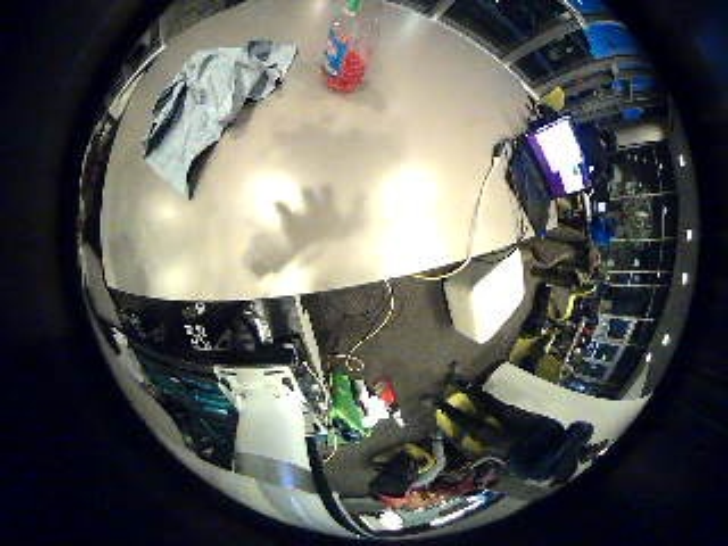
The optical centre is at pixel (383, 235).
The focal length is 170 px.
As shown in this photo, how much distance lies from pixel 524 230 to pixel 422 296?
2.726 feet

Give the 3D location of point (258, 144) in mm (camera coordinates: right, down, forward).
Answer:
(-209, -137, 215)

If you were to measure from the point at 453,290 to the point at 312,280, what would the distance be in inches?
37.65

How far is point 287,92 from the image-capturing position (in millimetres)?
229

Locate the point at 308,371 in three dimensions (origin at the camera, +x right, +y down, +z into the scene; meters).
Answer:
(-0.323, 0.577, 0.522)

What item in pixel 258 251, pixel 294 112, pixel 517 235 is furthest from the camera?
pixel 517 235

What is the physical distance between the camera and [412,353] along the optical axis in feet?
3.582

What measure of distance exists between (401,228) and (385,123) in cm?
20.5

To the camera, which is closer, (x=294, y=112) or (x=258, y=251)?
(x=258, y=251)

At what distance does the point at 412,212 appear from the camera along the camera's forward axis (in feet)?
1.037

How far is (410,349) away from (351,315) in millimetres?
545

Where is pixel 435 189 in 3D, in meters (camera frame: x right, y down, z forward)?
(0.097, -0.080, 0.339)

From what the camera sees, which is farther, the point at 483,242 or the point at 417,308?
the point at 417,308

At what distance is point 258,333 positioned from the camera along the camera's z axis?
0.456 m

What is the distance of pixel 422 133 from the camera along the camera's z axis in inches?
13.08

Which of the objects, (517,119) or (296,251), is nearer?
(296,251)

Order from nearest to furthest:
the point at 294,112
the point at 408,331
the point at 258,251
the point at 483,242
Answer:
the point at 258,251, the point at 294,112, the point at 483,242, the point at 408,331

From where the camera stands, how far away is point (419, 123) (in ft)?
1.088

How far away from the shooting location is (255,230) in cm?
21.6

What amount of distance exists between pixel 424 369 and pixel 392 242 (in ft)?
4.653

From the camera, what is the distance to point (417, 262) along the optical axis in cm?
31.6

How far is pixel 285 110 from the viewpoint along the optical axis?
23.1 centimetres

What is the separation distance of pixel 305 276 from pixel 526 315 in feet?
8.834
